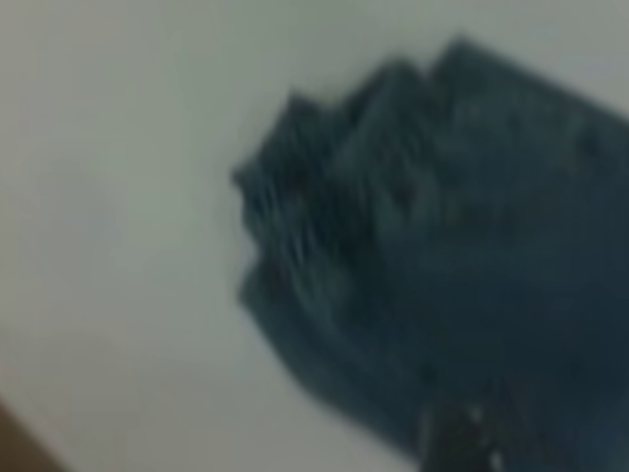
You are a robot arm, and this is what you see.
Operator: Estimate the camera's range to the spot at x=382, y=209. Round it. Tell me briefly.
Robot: I'd estimate 61 centimeters.
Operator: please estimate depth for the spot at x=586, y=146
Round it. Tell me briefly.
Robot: Its depth is about 61 centimeters.
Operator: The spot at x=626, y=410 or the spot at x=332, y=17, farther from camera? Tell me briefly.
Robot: I think the spot at x=332, y=17.
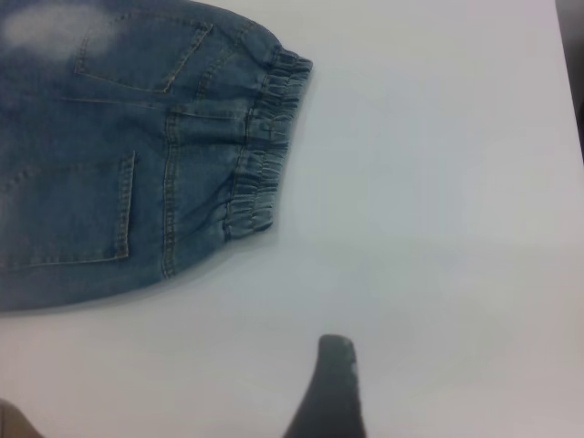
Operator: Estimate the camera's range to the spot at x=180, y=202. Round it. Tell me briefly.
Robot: I'd estimate 50 centimeters.
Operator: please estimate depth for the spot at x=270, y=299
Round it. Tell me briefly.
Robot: Its depth is about 45 centimeters.
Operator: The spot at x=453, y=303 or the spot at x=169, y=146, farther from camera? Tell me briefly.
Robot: I think the spot at x=169, y=146.
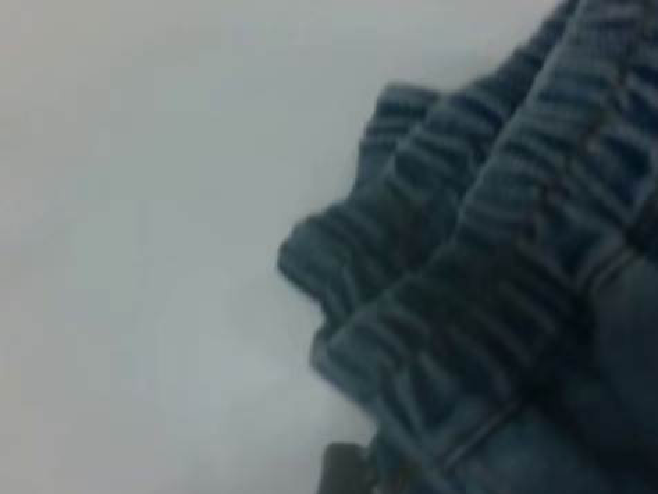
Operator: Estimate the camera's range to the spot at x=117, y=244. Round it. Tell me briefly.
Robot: I'd estimate 35 centimeters.
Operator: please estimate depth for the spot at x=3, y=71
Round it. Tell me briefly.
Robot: Its depth is about 42 centimeters.
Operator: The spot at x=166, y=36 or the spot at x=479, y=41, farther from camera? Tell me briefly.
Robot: I think the spot at x=166, y=36.
